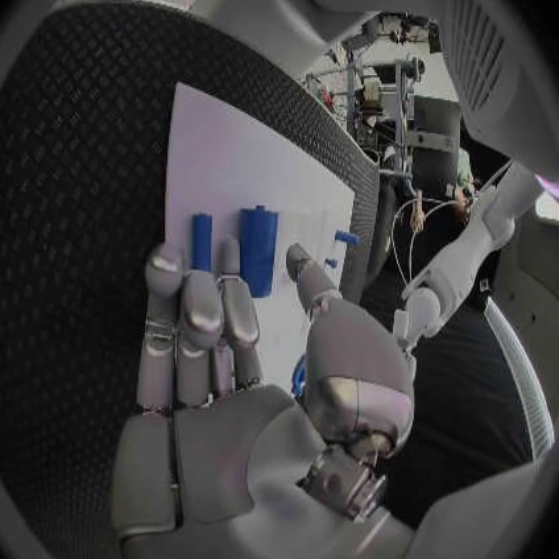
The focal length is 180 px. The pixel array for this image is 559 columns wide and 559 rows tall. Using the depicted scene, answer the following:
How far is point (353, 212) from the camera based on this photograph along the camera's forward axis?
389 millimetres

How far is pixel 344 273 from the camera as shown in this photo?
16.69 inches

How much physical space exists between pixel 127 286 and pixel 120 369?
5.5cm

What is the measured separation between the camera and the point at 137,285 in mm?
97

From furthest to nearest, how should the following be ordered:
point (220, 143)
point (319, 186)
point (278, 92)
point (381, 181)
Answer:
point (381, 181)
point (319, 186)
point (278, 92)
point (220, 143)

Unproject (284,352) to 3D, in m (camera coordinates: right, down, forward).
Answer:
(0.008, 0.092, 0.270)

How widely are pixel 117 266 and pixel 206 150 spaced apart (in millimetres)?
90

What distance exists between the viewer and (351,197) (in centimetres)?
35.0

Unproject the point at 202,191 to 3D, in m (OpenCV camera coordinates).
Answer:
(-0.056, -0.053, 0.117)

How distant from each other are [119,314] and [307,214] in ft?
0.722

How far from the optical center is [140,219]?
90 millimetres

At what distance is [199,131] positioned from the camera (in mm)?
102

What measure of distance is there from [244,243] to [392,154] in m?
1.814

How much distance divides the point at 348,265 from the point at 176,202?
0.415 meters

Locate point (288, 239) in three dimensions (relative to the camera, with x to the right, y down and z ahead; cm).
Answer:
(1.0, -3.8, 20.6)

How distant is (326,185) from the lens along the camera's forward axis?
250mm

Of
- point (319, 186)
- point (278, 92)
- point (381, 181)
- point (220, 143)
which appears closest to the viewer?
point (220, 143)

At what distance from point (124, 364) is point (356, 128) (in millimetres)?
1328

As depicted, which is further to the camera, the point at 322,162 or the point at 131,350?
the point at 322,162

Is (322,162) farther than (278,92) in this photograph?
Yes

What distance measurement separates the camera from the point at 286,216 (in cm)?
19.5

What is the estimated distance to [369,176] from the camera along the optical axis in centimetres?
45.7

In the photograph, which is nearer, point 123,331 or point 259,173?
point 123,331
